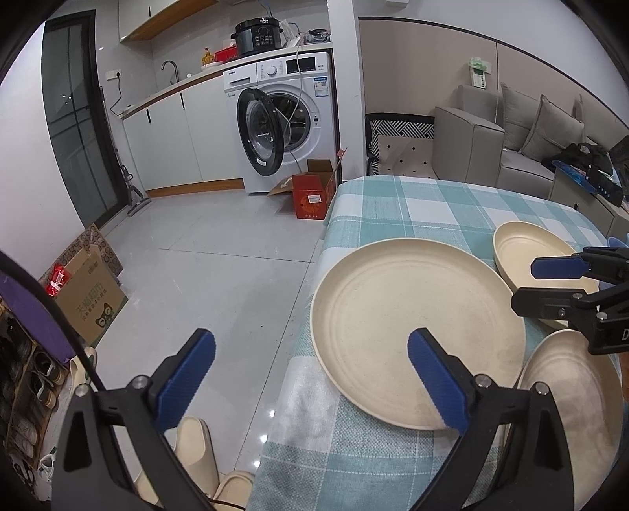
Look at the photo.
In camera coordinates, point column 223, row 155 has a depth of 1.48 m.
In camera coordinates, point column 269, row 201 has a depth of 1.43 m.
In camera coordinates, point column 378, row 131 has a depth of 1.55 m.
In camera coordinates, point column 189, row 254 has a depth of 1.12 m.
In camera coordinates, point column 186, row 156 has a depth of 1.53 m.
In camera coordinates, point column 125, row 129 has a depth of 1.40 m.
